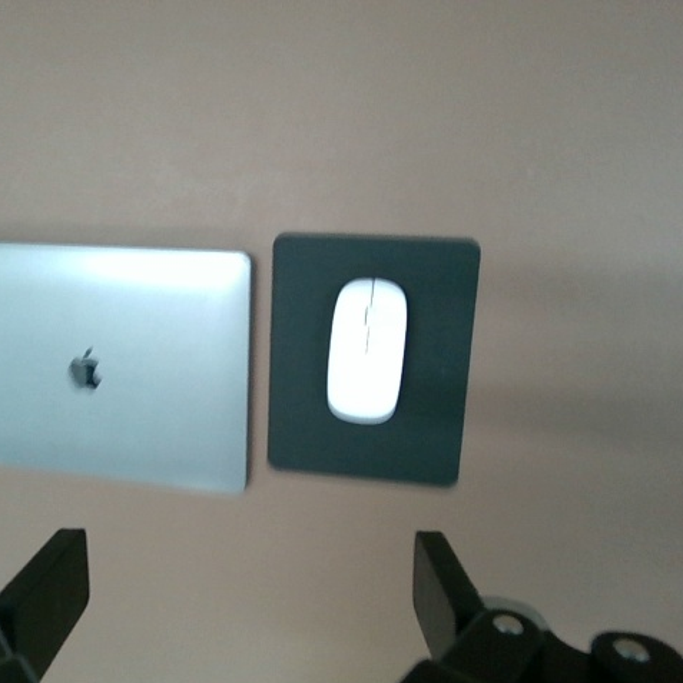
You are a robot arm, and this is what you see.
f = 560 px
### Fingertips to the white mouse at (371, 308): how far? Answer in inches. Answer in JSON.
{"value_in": 11.7}

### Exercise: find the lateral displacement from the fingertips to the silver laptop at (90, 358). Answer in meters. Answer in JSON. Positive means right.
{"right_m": -0.164}

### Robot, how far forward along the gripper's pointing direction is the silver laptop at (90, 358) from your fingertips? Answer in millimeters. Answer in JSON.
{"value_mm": 334}

